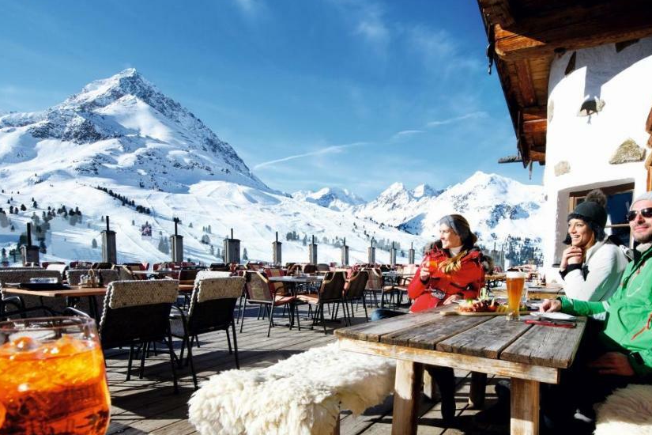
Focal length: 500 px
For this image, determine the depth of the wooden table at x=476, y=357. No need to be exact. Reply in plain English.
2.0 metres or so.
If I'm looking through this camera, how far away is the white fur throw at x=289, y=399? No need to be exact. Reply in plain English.
Depth: 2.0 metres.
